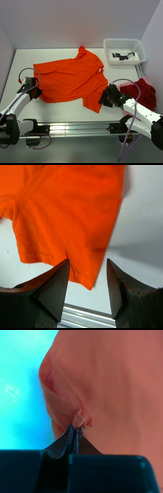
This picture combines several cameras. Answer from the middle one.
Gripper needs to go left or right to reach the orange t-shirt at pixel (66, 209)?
left
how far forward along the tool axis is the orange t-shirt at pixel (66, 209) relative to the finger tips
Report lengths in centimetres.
approx. 5.4 cm
